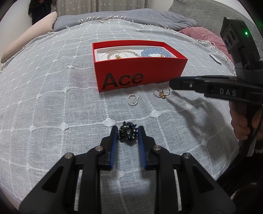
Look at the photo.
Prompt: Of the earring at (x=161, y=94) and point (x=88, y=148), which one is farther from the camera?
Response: It would be the earring at (x=161, y=94).

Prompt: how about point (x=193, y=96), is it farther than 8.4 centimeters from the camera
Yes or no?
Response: yes

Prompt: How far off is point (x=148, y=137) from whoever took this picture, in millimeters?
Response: It's about 95 millimeters away.

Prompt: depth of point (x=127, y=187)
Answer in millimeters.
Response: Close to 86 millimeters.

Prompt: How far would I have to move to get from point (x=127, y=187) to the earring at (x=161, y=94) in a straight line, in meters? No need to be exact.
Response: Around 0.16 meters, point to point.

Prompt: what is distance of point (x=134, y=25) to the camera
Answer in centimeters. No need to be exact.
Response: The camera is 52 centimeters from point (x=134, y=25).

